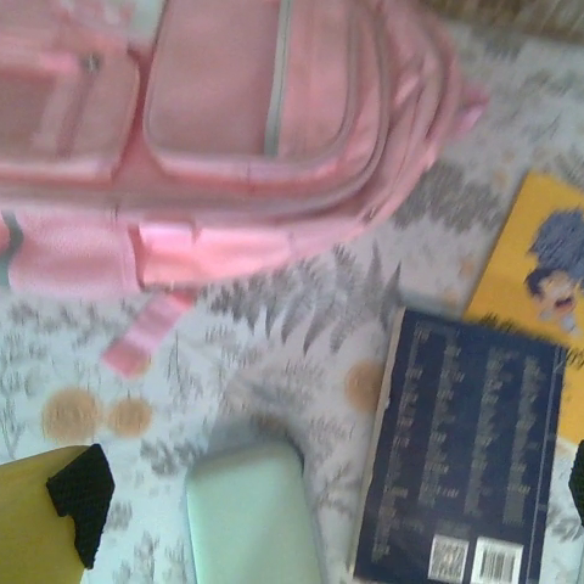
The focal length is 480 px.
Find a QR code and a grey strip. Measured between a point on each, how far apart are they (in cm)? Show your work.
QR code: pixel (447, 550), depth: about 31.4 cm
Grey strip: pixel (1, 273), depth: about 30.6 cm
Difference in the image plane: about 34.6 cm
Depth difference = 31.4 - 30.6 = 0.8 cm
Total distance = sqrt(difference in the image plane^2 + depth difference^2) = sqrt(34.6^2 + 0.8^2) = 34.6 cm
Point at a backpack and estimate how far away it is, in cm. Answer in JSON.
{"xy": [179, 149], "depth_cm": 31.6}
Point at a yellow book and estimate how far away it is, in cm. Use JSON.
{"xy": [577, 270], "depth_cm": 39.5}
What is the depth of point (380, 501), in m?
0.315
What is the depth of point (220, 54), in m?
0.357
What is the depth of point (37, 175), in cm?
30.2
